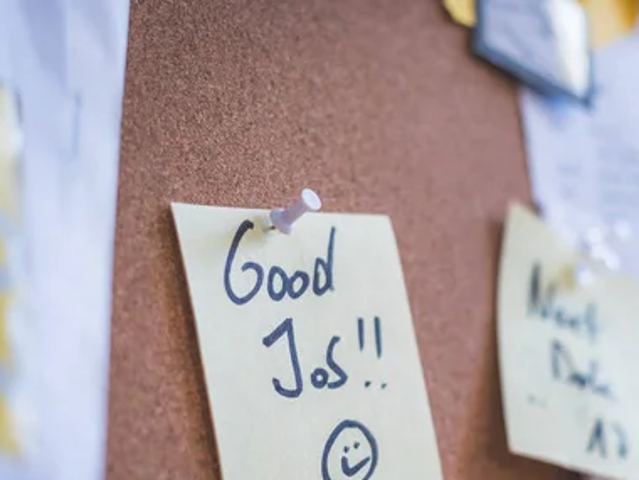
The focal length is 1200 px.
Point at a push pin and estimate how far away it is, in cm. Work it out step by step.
Pixel: (599, 251)
Edges: (577, 282), (621, 223)
Span in pixels = √((621 - 577)² + (282 - 223)²) = 74 px
Actual span ≈ 2.1 cm
Distance = focal length × actual span / span in pixels = 1200 × 2.1 / 74 = 34.1 cm
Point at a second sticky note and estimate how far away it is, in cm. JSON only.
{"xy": [582, 366], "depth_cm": 32.8}
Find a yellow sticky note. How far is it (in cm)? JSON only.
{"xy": [310, 369], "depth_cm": 26.4}
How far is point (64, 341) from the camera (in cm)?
22.6
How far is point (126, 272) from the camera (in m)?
0.245
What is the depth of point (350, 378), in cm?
27.2
